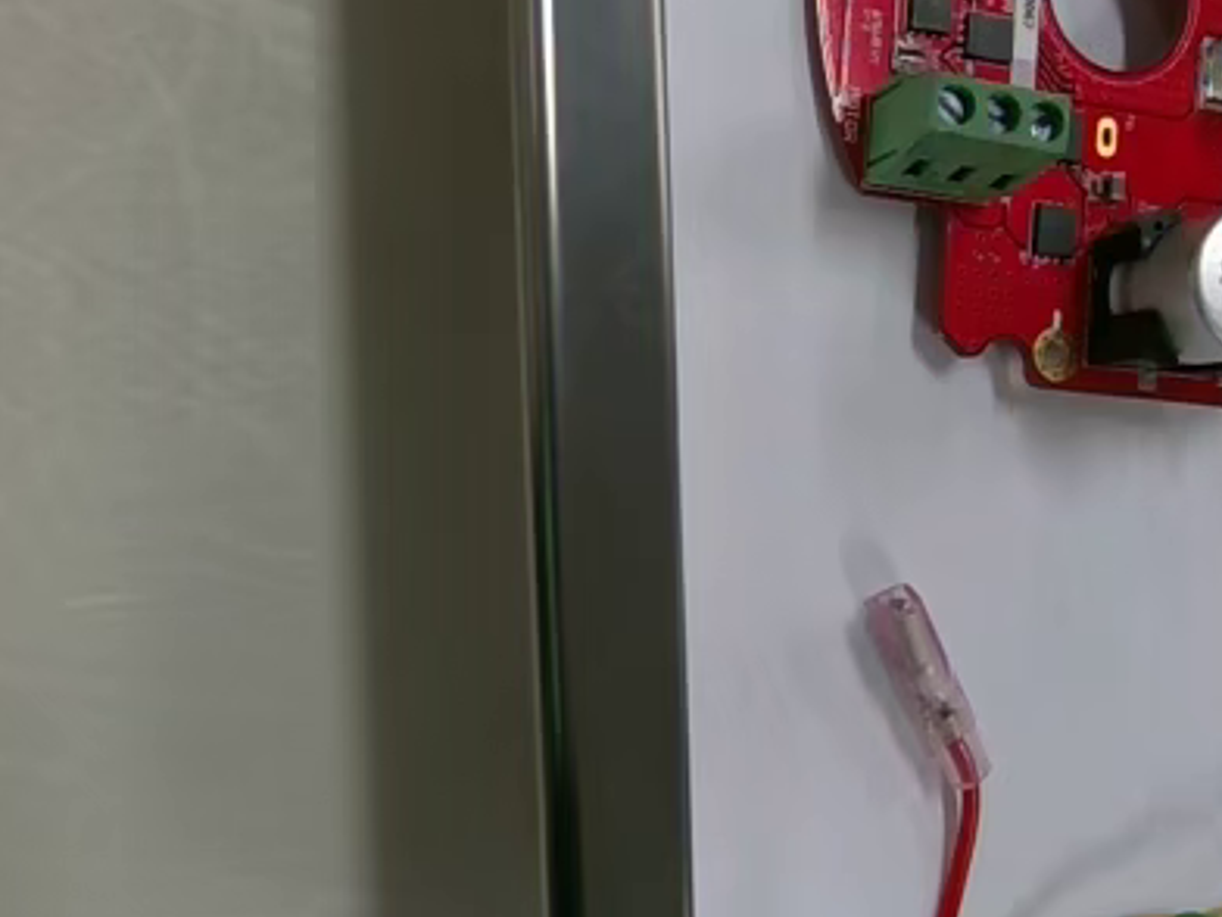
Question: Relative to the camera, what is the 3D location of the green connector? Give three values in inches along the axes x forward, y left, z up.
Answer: [5.7, -1.5, 1.4]

